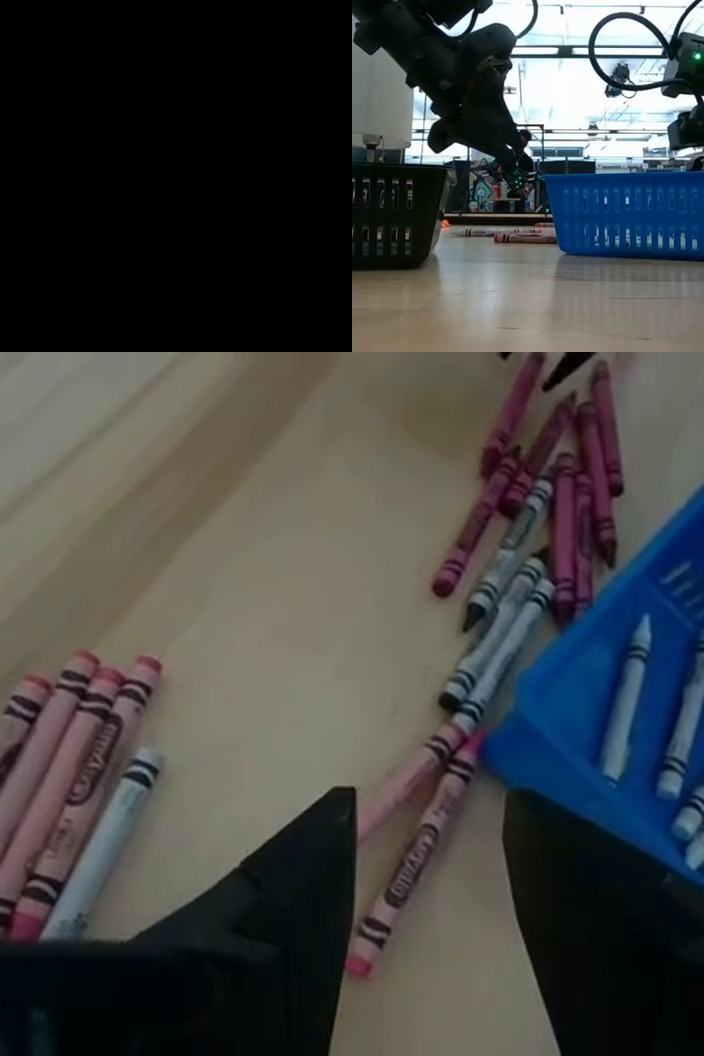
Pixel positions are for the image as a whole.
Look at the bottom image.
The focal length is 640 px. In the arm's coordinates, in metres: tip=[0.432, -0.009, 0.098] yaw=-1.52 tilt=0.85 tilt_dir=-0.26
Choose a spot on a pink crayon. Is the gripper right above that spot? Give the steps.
Pink crayon: at (413, 865)
Going straight down, the gripper lands at: (310, 903)
Offset right in the image ≈ 0.031 m
Offset up in the image ≈ 0.011 m
Image right, in the arm's axes = (cos(yaw), sin(yaw)) = (cos(-1.52), sin(-1.52)) = (0.051, -0.999)
Image up, in the arm's axes = (-sin(yaw), cos(yaw)) = (0.999, 0.051)
Move = offset right * image right + offset up * image up = 0.031 * (0.051, -0.999) + 0.011 * (0.999, 0.051) = (0.013, -0.030) m
Goal = tip + move = (0.432, -0.009) + (0.013, -0.030) = (0.445, -0.039) m
Length of the move = sqrt(0.013^2 + (-0.030)^2) = 0.033 m
Lined up (within 0.02 m)? 0.033 >= 0.02, so no
